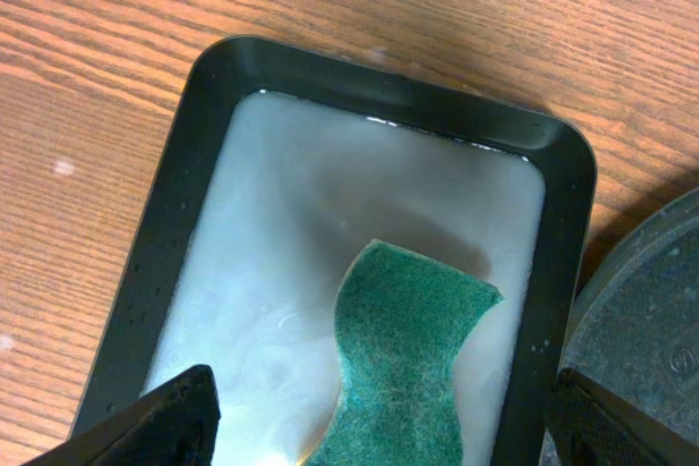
What depth does the camera see the small rectangular tray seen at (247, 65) at?
a: 0.133 m
b: 0.205 m
b
what correction lines the end effector up with the small rectangular tray? horizontal and vertical
a: left 0.065 m; up 0.056 m
b: right 0.065 m; up 0.056 m
c: right 0.065 m; down 0.056 m
d: left 0.065 m; down 0.056 m
a
How far are you from the green sponge? Measure from the fingertips.
a: 0.043 m
b: 0.204 m
c: 0.093 m
c
